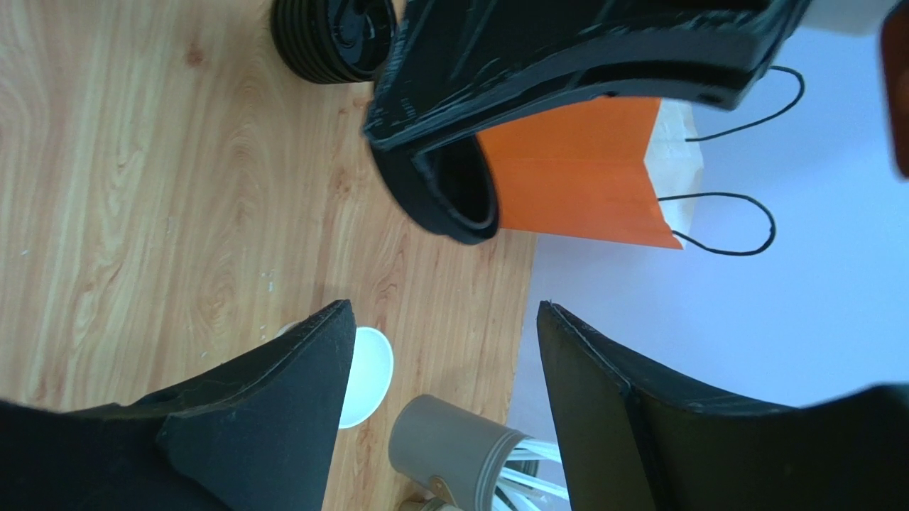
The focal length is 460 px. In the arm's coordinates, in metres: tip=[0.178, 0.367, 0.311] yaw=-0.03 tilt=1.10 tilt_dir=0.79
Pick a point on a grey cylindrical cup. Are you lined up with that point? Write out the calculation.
Grey cylindrical cup: pixel (449, 446)
Going straight down, the gripper lands at: (122, 239)
Error right in the image ≈ 0.268 m
Error up in the image ≈ -0.267 m
Image right, in the arm's axes = (cos(yaw), sin(yaw)) = (cos(-0.03), sin(-0.03)) = (1.000, -0.030)
Image up, in the arm's axes = (-sin(yaw), cos(yaw)) = (0.030, 1.000)
Move = error right × image right + error up × image up = 0.268 × (1.000, -0.030) + (-0.267) × (0.030, 1.000) = (0.260, -0.275) m
Goal = tip + move = (0.178, 0.367) + (0.260, -0.275) = (0.438, 0.092) m
Distance to move = √(0.260² + (-0.275)²) = 0.378 m
Lined up (within 0.02 m)? 0.378 ≥ 0.02, so no
